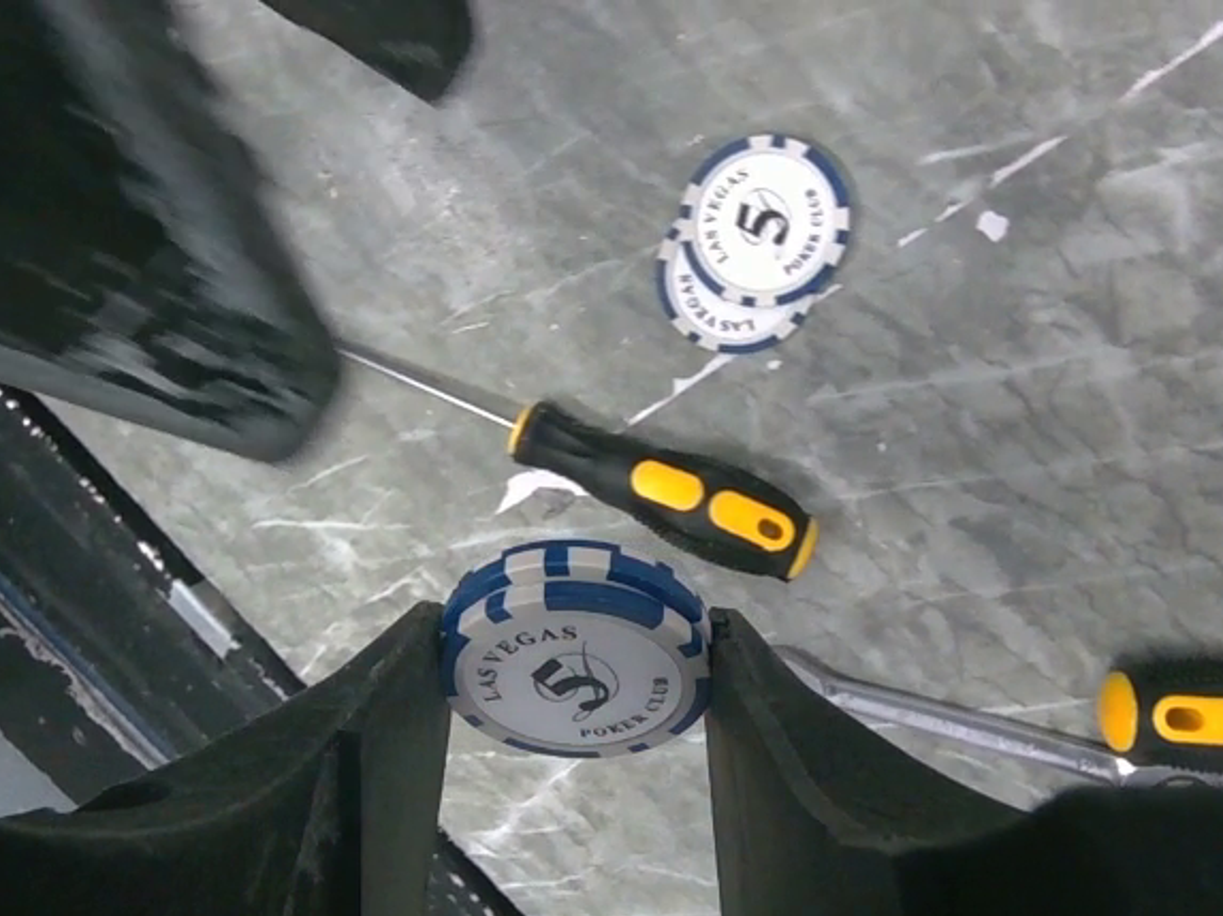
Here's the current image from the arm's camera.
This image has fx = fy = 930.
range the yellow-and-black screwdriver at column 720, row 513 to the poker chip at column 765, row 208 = 7.5 centimeters
